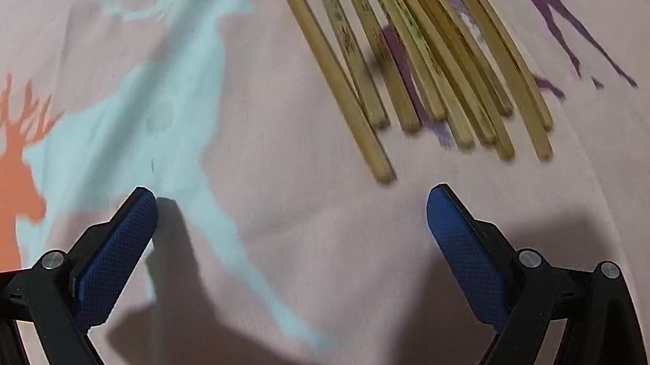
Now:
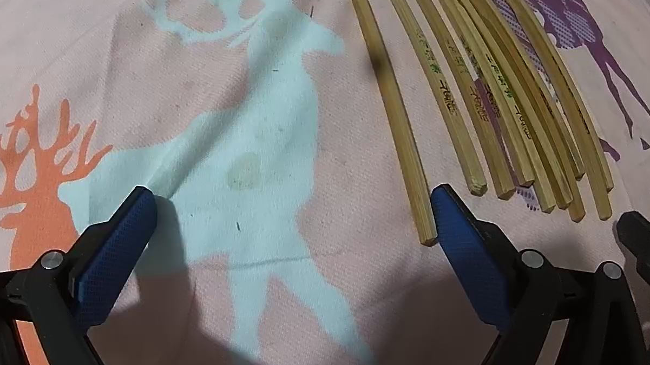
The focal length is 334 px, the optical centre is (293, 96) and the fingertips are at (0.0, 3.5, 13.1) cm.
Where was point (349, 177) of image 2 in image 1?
[250, 116]
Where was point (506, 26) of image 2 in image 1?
out of view
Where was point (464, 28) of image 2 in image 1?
out of view
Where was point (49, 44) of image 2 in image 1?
[19, 38]
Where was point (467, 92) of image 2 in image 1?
[370, 33]
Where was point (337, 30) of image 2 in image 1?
out of view
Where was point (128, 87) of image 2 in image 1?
[77, 63]
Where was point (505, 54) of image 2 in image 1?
out of view
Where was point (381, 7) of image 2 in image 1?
out of view
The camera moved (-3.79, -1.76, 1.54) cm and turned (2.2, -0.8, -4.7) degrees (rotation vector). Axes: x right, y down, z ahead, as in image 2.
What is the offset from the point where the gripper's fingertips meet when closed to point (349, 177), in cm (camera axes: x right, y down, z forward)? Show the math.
Same point in image 1: (250, 116)
Lens distortion: small
Corrected for the turn = (250, 116) rotated by (-2.2, 0.8, 4.7) degrees = (253, 125)
Disparity in x = 253 - 349 = -96 px
Pixels from centre = 253 - 293 = -40 px
Depth = (focal length * move right - pixels from centre * move ahead) / disparity = (334 * (-3.79) - (-40) * 1.54) / (-96) = (-1265.86 - (-61.6)) / (-96) = -1204.26 / (-96) = 12.5 cm
Right of the camera ≈ 2.2 cm
Down from the camera ≈ 3.2 cm
From the fingertips = (right, down, depth) - fingertips = (2.2, 3.2, 12.5) - (0.0, 3.5, 13.1) = (2.2, -0.3, -0.6) cm
Between the fingers? maybe
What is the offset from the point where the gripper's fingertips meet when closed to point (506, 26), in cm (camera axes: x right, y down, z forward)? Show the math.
Same point in image 1: out of view, so can't triangulate
Depth by eye ≈ 16.1 cm
Right of the camera ≈ 12.3 cm
Down from the camera ≈ -4.0 cm
From the fingertips = (right, down, depth) - fingertips = (12.3, -4.0, 16.1) - (0.0, 3.5, 13.1) = (12.3, -7.5, 3.0) cm
Between the fingers? no
